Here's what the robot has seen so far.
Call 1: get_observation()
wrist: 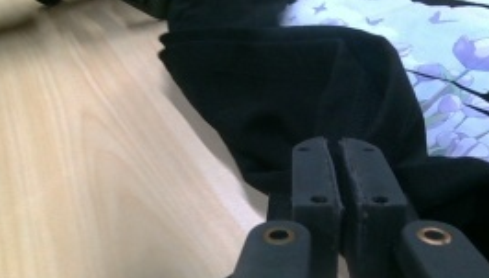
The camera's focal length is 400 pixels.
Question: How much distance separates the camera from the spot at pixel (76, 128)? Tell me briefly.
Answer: Maybe 25.2 cm.

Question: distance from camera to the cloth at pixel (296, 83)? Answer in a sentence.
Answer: It's 20.9 cm away.

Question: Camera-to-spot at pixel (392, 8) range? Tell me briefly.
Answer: Somewhere near 25.8 cm.

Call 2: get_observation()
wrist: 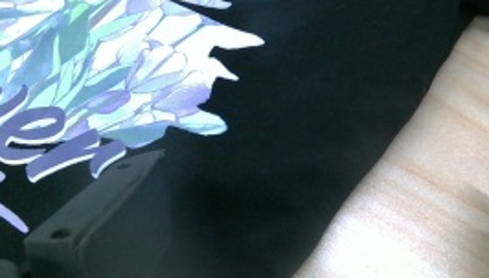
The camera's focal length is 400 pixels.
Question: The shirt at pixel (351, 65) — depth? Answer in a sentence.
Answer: The depth is 12.0 cm.

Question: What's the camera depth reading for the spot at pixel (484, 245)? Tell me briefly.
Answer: Roughly 9.2 cm.

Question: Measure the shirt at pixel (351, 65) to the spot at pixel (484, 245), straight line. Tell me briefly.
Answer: Roughly 6.3 cm.

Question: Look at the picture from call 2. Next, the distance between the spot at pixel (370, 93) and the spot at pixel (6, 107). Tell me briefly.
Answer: 10.9 cm

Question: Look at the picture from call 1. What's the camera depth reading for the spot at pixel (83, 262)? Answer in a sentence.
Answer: It's roughly 17.9 cm from the lens.

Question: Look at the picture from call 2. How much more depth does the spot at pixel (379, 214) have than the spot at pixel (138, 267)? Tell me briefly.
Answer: By about 2.3 cm.

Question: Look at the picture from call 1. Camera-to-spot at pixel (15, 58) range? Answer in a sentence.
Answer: Its depth is about 34.0 cm.

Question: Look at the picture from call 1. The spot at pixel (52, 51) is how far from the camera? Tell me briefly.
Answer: 33.5 cm from the camera.

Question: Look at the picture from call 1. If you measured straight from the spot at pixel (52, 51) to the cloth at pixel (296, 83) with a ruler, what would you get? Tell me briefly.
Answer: Around 22.0 cm.

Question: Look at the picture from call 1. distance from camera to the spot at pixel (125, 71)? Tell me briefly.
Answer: About 28.5 cm.

